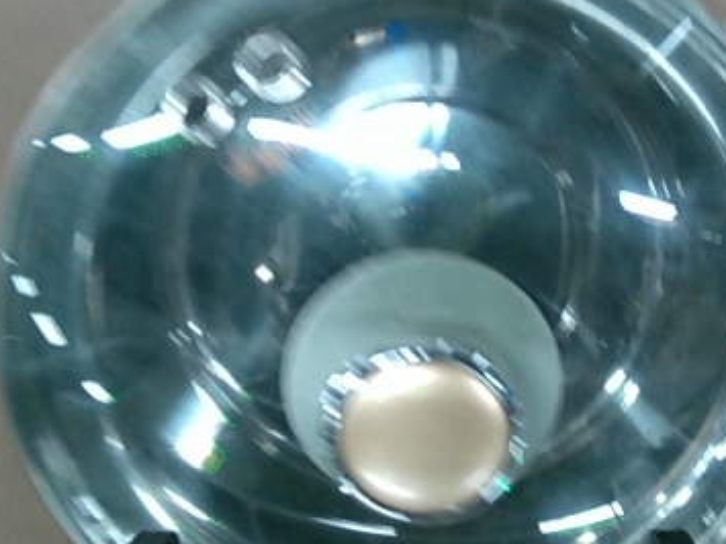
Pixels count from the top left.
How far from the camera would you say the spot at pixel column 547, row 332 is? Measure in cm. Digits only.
20.1
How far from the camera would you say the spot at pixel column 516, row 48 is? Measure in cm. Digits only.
21.2
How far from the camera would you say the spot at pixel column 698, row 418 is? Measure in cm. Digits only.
23.6
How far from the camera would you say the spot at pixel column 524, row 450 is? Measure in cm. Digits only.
18.4
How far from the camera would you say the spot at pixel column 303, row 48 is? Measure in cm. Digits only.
21.0
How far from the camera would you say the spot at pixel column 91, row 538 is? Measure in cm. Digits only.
23.8
